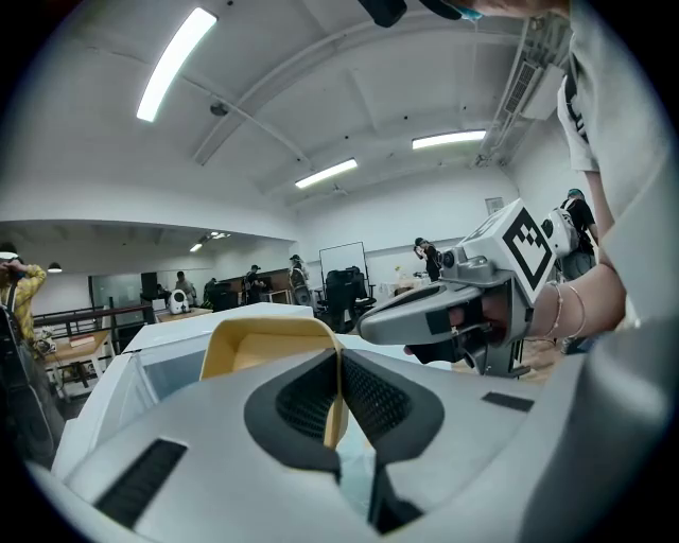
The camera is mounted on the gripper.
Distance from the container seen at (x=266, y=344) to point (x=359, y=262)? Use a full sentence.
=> The actual distance between point (x=359, y=262) and the container seen at (x=266, y=344) is close to 3.69 m.
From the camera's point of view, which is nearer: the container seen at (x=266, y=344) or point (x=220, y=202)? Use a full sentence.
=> Between point (x=220, y=202) and the container seen at (x=266, y=344), the nearer to the camera turns out to be the container seen at (x=266, y=344).
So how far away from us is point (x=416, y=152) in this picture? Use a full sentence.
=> Point (x=416, y=152) sits 2.66 m from the camera.
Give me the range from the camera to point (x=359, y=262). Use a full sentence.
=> The z-distance from the camera to point (x=359, y=262) is 3.79 m.
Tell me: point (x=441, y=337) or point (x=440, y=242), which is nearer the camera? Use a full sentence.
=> Of the two, point (x=441, y=337) and point (x=440, y=242), the one nearest the camera is point (x=441, y=337).
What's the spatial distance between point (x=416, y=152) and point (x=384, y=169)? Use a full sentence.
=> Point (x=416, y=152) and point (x=384, y=169) sit about 0.77 m from each other.
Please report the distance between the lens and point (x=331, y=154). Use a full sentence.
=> From where the picture was taken, point (x=331, y=154) is about 2.70 m away.
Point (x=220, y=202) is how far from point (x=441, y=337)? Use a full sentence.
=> The vector from point (x=441, y=337) to point (x=220, y=202) has a length of 3.59 m.
